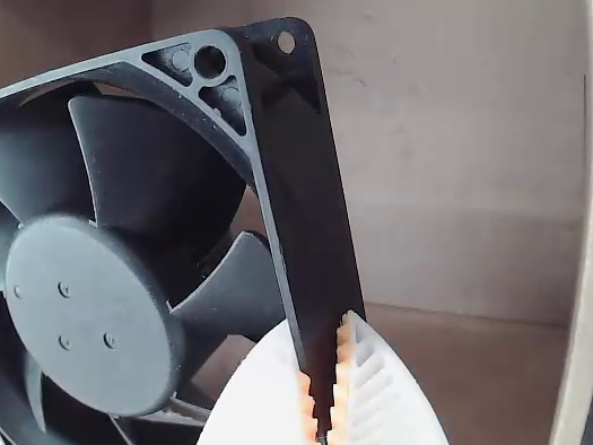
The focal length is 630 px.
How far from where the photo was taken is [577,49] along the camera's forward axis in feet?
0.55

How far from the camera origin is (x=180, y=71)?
0.379 ft

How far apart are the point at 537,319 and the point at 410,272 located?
0.158 ft

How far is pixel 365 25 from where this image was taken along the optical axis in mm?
200

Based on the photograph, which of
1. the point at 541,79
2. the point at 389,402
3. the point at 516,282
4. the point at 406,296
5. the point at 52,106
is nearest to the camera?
the point at 389,402

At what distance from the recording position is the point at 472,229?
7.90 inches

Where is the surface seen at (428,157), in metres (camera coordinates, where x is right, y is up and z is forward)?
(0.044, 0.022, 0.202)

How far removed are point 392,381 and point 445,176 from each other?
9.8 cm

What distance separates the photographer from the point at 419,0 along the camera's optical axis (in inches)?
7.42

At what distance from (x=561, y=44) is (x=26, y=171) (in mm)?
159

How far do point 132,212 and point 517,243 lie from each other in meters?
0.12

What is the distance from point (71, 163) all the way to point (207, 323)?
1.97 inches

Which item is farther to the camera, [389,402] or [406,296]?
[406,296]

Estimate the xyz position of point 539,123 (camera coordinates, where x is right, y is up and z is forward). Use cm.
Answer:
(7.6, 3.1, 18.1)

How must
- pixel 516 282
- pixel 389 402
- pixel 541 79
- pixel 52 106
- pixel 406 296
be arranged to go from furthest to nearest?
pixel 406 296 → pixel 516 282 → pixel 541 79 → pixel 52 106 → pixel 389 402

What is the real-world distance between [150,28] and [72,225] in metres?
0.13

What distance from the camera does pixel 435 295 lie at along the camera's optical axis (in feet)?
0.70

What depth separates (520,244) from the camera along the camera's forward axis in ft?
0.64

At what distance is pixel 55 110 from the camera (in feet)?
0.46

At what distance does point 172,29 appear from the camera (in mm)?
235

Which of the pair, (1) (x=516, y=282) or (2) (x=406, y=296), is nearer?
(1) (x=516, y=282)

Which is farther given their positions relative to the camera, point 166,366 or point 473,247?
point 473,247

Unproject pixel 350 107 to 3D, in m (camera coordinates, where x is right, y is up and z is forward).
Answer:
(0.018, 0.039, 0.210)
